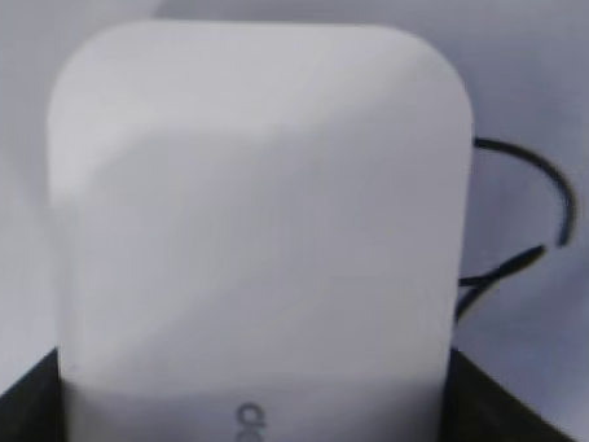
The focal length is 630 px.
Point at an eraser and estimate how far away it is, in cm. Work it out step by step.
Pixel: (258, 281)
Edges: (64, 300), (455, 300)
Size in pixels = 455 − 64 = 391 px
Physical size ≈ 5.8 cm
Distance = focal length × physical size ÷ size in pixels = 630 × 5.8 ÷ 391 = 9.3 cm
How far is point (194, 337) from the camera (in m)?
0.095
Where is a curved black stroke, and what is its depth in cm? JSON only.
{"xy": [570, 202], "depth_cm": 14.6}
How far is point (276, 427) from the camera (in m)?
0.099
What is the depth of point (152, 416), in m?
0.099
